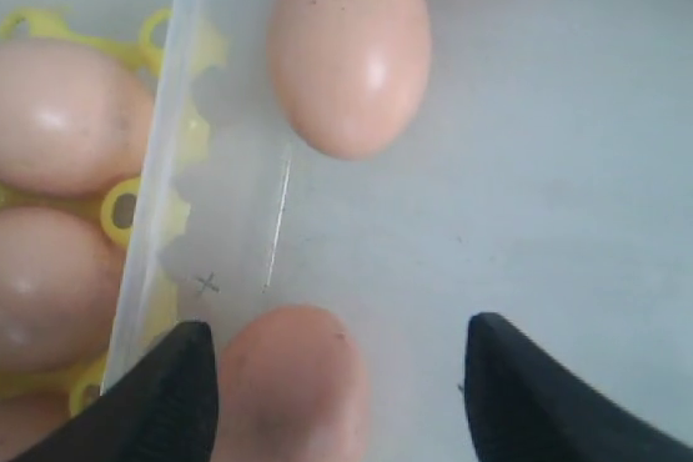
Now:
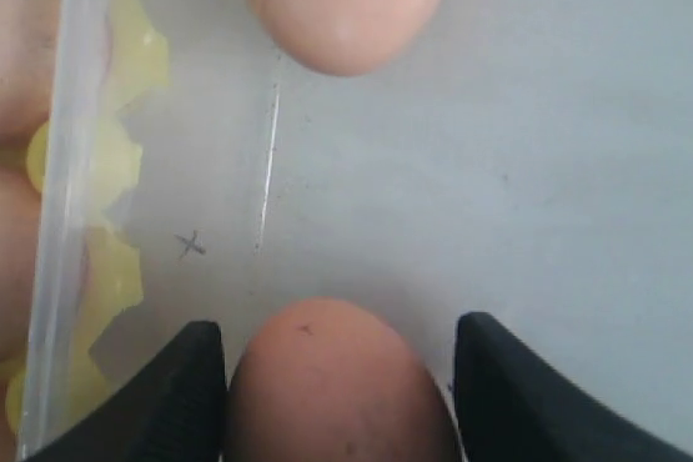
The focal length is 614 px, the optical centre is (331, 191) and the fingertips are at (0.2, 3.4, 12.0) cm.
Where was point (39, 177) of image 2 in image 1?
[110, 224]
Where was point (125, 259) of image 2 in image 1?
[167, 291]
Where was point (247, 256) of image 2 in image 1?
[257, 295]
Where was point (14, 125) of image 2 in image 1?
[94, 185]
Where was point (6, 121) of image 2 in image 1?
[89, 182]
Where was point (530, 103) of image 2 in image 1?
[482, 188]
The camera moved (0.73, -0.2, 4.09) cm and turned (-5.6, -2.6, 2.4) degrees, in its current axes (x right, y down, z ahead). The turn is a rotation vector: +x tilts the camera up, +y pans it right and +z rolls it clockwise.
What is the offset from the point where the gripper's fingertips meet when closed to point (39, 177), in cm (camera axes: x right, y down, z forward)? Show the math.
Same point in image 1: (110, 224)
Lens distortion: small
Corrected for the turn = (110, 224) rotated by (5.6, 2.6, -2.4) degrees = (142, 172)
Shift in x = 142 - 39 = 103 px
Pixels from centre = 142 - 331 = -189 px
Depth = (focal length · move right - pixels from centre · move ahead) / shift = (614 · 0.73 - (-189) · 4.09) / 103 = (448.22 - (-773.01)) / 103 = 1221.23 / 103 = 11.9 cm
Right of the camera = (x - centre x) · depth / focal length = (39 - 331) · 11.9 / 614 = -5.7 cm
Down from the camera = (y - centre y) · depth / focal length = (177 - 191) · 11.9 / 614 = -0.3 cm
Offset = (right, down, depth) - fingertips = (-5.7, -0.3, 11.9) - (0.2, 3.4, 12.0) = (-5.9, -3.7, -0.1) cm
Between the fingers? no
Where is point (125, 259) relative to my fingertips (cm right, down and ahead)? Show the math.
Same point in image 1: (167, 291)
Lens distortion: small
Corrected for the turn = (167, 291) rotated by (5.6, 2.6, -2.4) degrees = (201, 235)
Shift in x = 201 - 125 = 76 px
Pixels from centre = 201 - 331 = -130 px
Depth = (focal length · move right - pixels from centre · move ahead) / shift = (614 · 0.73 - (-130) · 4.09) / 76 = (448.22 - (-531.7)) / 76 = 979.92 / 76 = 12.9 cm
Right of the camera = (x - centre x) · depth / focal length = (125 - 331) · 12.9 / 614 = -4.3 cm
Down from the camera = (y - centre y) · depth / focal length = (259 - 191) · 12.9 / 614 = 1.4 cm
Offset = (right, down, depth) - fingertips = (-4.3, 1.4, 12.9) - (0.2, 3.4, 12.0) = (-4.5, -2.0, 0.9) cm
Between the fingers? no
